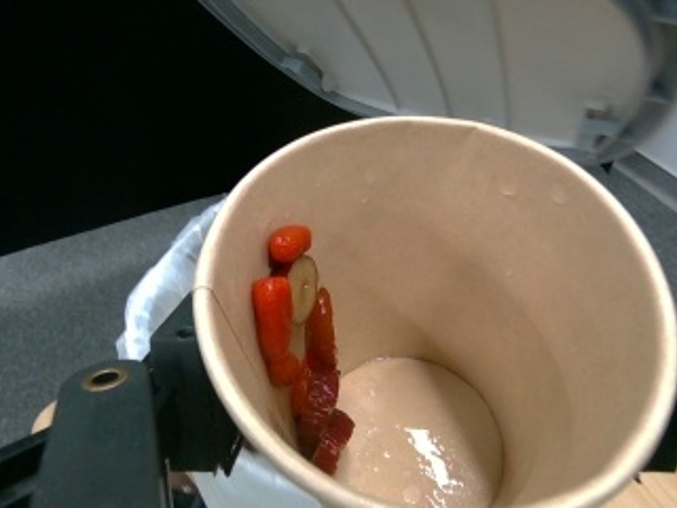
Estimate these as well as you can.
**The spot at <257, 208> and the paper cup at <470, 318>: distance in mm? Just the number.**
87

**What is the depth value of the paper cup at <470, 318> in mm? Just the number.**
145

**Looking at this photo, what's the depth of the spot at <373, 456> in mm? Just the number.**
138

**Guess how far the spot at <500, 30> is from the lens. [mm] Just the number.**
177

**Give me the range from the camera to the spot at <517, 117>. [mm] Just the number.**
219

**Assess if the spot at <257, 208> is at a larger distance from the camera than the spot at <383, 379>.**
no

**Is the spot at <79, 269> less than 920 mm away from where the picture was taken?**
no

